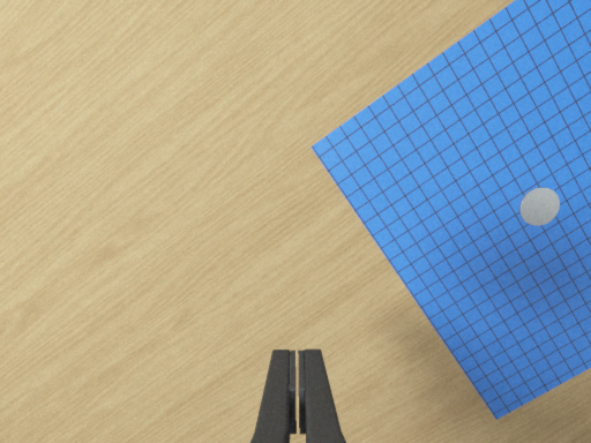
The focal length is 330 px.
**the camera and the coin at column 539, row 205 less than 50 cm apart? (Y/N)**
Y

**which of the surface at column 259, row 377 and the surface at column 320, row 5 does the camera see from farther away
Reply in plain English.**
The surface at column 259, row 377 lies farther out.

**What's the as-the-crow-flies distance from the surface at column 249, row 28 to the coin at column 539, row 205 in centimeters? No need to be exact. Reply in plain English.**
Estimated: 20 cm.

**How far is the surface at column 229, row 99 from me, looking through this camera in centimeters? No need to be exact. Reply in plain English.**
I'd say 20 cm.

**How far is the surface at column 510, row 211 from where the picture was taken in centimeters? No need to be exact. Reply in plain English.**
The camera is 21 cm from the surface at column 510, row 211.

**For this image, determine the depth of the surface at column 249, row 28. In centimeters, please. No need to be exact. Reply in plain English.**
Somewhere near 19 cm.

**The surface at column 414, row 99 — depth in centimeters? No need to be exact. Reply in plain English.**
Maybe 19 cm.

